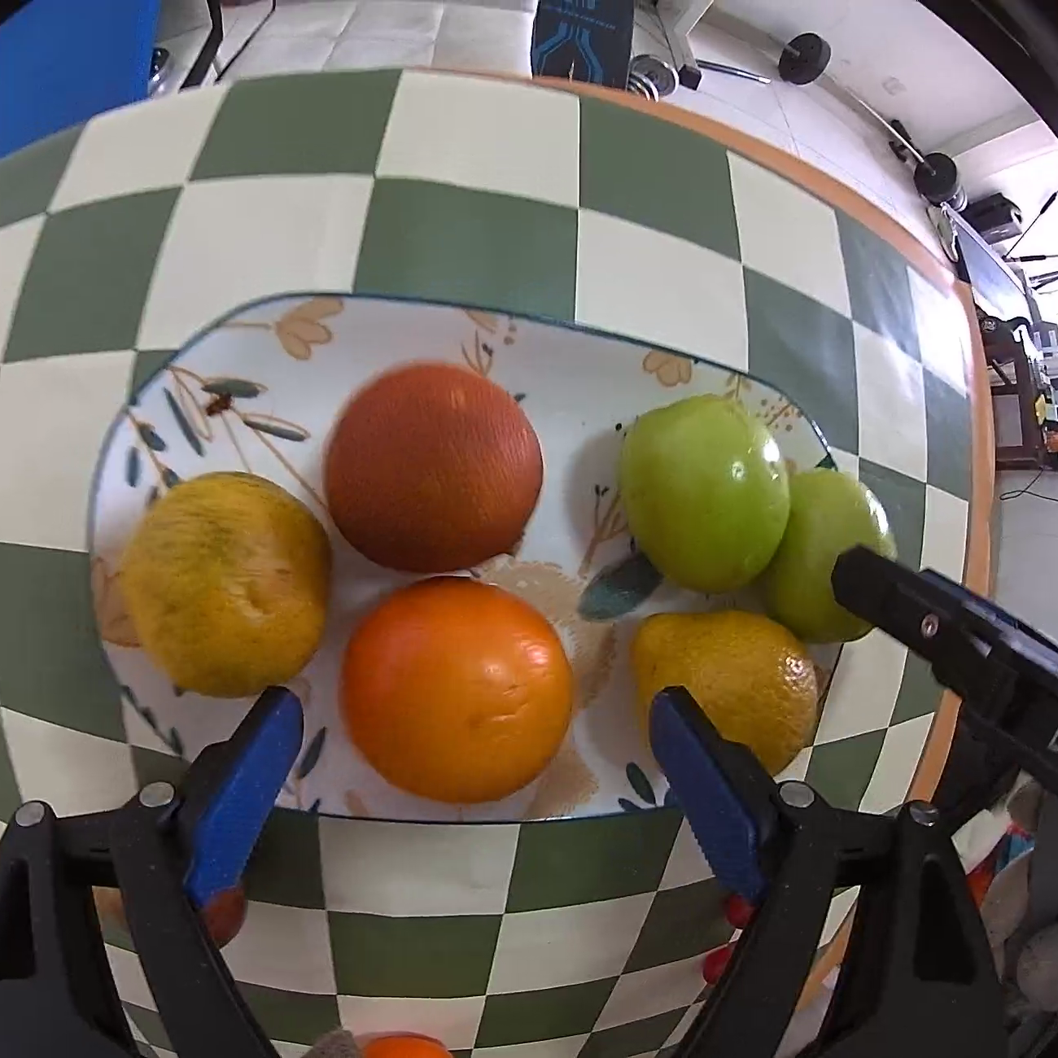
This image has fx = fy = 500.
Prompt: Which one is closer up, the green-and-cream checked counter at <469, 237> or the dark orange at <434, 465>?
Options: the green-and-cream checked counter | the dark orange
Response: the dark orange

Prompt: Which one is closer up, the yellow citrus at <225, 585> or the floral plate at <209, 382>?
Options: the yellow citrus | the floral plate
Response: the yellow citrus

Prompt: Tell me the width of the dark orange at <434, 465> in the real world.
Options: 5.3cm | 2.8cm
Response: 5.3cm

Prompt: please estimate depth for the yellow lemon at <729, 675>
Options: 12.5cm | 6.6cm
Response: 12.5cm

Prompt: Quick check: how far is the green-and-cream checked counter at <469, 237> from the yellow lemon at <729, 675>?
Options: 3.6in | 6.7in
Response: 6.7in

